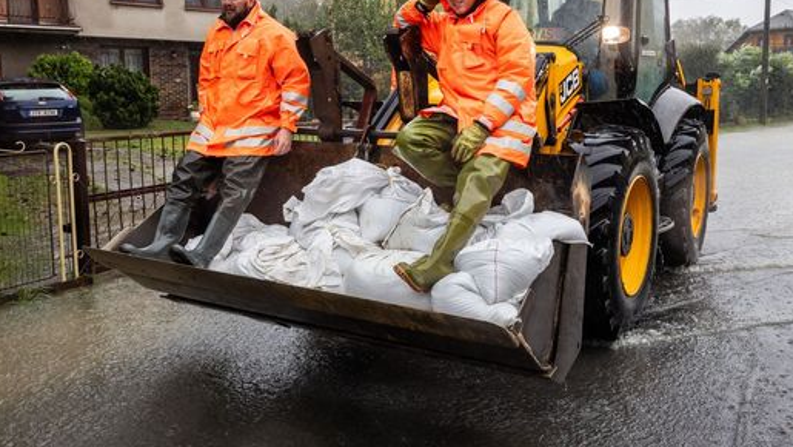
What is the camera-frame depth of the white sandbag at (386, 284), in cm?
362.5
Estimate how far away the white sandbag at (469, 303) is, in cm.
337.9
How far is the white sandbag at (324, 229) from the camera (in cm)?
427.3
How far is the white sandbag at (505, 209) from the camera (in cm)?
405.5
